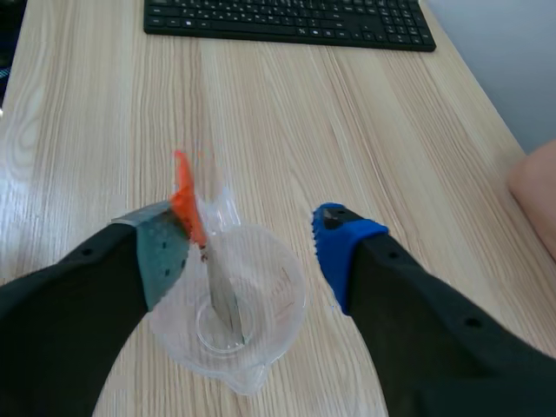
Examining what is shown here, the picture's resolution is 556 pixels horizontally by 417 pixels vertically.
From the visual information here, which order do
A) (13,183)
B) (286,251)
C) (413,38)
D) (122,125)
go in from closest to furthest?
(286,251) → (13,183) → (122,125) → (413,38)

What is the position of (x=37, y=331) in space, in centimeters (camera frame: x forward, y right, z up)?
(7.4, -5.4, -2.7)

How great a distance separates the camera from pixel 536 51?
1.828 ft

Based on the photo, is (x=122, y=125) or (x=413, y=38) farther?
(x=413, y=38)

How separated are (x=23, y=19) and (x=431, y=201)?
0.520m

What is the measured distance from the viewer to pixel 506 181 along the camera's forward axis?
1.327ft

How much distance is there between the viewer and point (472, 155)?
0.415 meters

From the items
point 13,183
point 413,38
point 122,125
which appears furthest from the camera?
point 413,38

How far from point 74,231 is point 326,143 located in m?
0.263

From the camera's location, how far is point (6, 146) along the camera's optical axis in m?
0.315

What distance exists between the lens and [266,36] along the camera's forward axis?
0.451 m

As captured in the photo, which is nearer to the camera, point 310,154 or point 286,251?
point 286,251

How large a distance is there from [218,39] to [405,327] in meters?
0.450

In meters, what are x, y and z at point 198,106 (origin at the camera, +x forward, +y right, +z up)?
(0.380, -0.095, 0.112)

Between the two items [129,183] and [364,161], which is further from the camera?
[364,161]

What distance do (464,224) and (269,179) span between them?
0.213 metres

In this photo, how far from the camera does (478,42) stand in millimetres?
589

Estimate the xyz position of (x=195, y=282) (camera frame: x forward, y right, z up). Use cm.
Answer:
(28.3, -7.4, -6.3)

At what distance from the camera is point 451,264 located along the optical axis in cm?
33.4

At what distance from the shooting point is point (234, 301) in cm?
28.0

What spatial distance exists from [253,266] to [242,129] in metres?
0.158

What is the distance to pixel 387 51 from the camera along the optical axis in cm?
49.3

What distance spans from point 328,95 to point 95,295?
0.387 metres
